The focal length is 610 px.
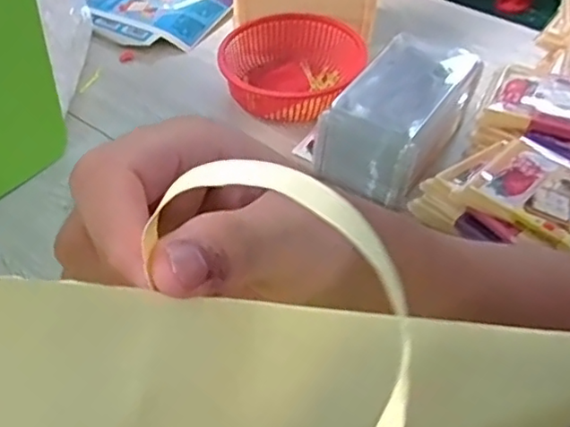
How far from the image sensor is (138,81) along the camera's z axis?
64.4 centimetres

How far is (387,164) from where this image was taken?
0.508 m

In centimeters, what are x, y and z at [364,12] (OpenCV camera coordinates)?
(7.1, -20.3, 67.1)

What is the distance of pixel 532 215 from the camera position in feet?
1.455

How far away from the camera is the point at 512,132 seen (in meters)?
0.524

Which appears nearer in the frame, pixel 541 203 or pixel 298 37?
pixel 541 203

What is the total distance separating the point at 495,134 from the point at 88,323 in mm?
441

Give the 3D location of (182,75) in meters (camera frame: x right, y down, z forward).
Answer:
(-0.113, -0.145, 0.649)

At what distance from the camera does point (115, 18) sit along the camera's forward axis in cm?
70.9

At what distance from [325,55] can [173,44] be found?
16.7 centimetres

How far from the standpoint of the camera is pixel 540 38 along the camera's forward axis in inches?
25.00

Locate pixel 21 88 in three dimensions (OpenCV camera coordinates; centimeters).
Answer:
(-23.9, -11.5, 52.9)

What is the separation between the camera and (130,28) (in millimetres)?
694

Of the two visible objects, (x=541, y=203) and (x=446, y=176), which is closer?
(x=541, y=203)

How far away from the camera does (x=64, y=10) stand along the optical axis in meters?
0.578

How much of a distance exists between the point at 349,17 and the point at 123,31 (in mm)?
247

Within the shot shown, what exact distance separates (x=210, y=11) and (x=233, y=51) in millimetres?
116

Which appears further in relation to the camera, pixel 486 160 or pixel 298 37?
pixel 298 37

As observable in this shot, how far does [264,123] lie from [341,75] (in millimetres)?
96

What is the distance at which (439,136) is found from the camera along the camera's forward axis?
2.102 ft

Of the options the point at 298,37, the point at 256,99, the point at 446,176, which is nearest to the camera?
the point at 446,176

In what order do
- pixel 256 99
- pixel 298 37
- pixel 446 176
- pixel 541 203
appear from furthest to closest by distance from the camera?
pixel 298 37, pixel 256 99, pixel 446 176, pixel 541 203

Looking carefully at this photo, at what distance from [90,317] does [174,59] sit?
0.563 m
